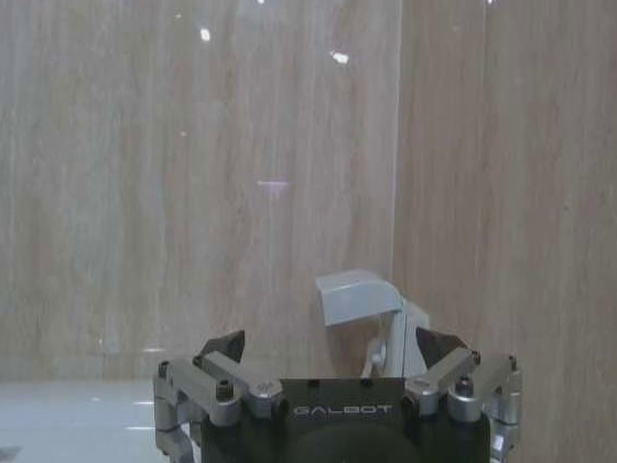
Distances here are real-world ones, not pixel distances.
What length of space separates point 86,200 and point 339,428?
58.4 cm

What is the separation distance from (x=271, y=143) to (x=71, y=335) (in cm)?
38.3

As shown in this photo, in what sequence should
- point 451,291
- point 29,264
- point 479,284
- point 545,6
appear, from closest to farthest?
1. point 545,6
2. point 479,284
3. point 451,291
4. point 29,264

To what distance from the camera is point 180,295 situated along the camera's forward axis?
57.8cm

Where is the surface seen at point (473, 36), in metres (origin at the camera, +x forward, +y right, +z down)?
(0.420, 0.197, -0.174)

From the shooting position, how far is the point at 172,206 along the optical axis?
58.3 cm

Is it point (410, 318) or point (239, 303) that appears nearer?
point (410, 318)

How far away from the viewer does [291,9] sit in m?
0.61

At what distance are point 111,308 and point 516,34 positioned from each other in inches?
23.83

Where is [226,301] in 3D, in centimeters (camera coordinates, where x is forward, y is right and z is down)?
(58.2, -13.0, 8.5)

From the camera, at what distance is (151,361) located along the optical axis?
572 mm

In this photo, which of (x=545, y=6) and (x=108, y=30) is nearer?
(x=545, y=6)

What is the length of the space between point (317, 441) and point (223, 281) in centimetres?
49.0

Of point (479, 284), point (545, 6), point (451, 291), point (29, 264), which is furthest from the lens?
point (29, 264)

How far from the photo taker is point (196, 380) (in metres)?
0.14

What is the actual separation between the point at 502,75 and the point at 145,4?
539 mm

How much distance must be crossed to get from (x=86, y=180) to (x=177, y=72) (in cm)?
19.2

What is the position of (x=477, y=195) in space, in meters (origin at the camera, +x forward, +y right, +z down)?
(0.404, 0.195, -0.031)

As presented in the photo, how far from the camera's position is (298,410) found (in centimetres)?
12.6

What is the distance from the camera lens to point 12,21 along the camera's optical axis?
1.847 ft

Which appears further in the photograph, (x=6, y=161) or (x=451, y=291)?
(x=6, y=161)

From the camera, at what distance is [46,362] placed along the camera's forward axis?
55.2 cm

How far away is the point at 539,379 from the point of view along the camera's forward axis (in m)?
0.30
